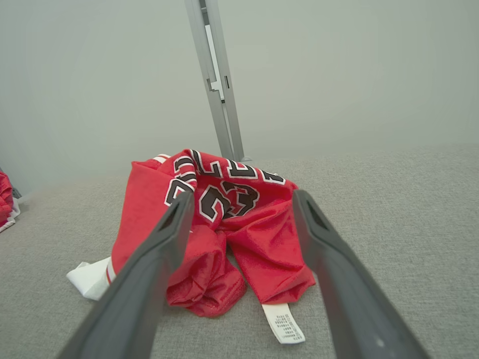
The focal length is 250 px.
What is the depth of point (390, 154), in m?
0.41
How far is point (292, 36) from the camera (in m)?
0.63
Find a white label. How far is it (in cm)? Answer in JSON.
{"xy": [284, 325], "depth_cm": 18.6}
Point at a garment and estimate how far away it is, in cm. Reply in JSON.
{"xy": [244, 216], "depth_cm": 24.5}
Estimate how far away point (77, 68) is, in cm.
76.4
